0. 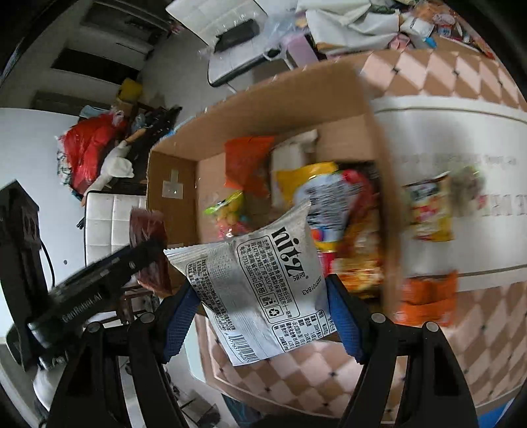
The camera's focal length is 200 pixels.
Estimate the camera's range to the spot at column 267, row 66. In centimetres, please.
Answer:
114.1 cm
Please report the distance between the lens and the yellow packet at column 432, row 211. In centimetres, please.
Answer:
16.2 cm
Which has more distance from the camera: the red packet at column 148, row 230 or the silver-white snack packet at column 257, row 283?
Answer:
The red packet
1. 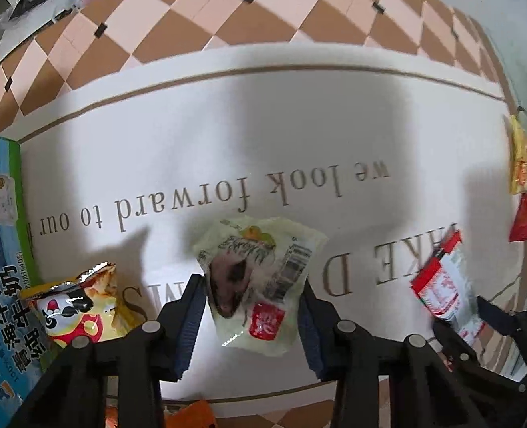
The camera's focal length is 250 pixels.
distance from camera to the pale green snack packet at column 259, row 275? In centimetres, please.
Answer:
10.1 cm
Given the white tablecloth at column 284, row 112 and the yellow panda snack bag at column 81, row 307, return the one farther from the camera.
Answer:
The white tablecloth
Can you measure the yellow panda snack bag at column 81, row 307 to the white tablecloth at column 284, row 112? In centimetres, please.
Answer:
16.5 cm
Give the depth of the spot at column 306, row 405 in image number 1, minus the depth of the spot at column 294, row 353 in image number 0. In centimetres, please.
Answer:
-12.3 cm
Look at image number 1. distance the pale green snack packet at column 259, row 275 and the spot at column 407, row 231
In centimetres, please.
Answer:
12.2 cm
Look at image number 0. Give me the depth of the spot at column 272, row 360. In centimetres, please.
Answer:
29.8 cm
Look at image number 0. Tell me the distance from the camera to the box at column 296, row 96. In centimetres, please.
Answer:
19.6 cm
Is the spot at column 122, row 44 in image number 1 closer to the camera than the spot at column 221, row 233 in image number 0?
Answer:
Yes
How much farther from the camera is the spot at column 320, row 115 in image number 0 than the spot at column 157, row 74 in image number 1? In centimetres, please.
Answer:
10.1 cm
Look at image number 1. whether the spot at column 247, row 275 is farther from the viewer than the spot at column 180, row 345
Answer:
Yes
